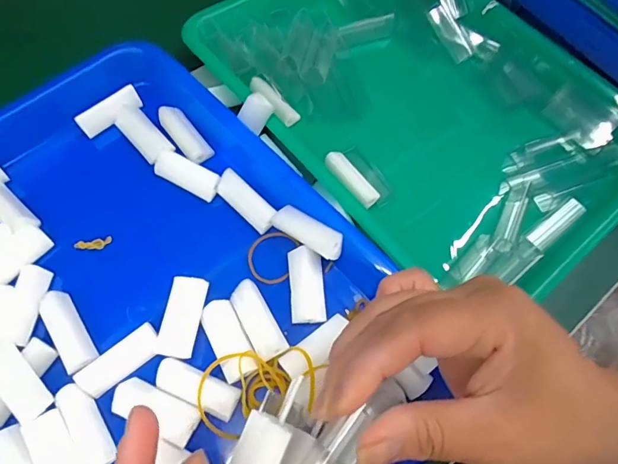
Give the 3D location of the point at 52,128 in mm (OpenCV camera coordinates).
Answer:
(-185, -75, 315)

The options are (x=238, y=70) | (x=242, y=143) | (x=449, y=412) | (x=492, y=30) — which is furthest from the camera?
(x=492, y=30)

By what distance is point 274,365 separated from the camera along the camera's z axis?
0.249 meters

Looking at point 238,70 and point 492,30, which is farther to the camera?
point 492,30

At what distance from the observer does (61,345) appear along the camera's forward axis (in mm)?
250

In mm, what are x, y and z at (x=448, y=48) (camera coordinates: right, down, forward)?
(122, -160, 383)

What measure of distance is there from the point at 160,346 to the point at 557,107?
346 millimetres

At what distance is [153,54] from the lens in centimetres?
31.1

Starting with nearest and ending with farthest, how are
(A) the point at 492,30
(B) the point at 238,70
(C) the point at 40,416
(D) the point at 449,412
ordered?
(D) the point at 449,412 < (C) the point at 40,416 < (B) the point at 238,70 < (A) the point at 492,30

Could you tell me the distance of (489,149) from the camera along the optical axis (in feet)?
1.255

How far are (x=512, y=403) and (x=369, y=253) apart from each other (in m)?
0.123

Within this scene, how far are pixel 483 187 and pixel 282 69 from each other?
0.657 ft

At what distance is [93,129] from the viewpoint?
309 mm

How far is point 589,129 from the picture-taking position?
345mm

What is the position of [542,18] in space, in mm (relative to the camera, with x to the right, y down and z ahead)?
(204, -186, 383)

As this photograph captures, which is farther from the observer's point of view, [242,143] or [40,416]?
[242,143]

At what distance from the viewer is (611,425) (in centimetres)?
16.4

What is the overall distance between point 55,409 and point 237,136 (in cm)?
19.0

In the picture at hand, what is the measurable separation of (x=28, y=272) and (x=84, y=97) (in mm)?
133

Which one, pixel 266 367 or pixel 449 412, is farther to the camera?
pixel 266 367

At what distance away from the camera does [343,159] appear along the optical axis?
31.2 centimetres

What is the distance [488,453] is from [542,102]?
0.304m

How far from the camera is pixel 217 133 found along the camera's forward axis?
30.6 centimetres
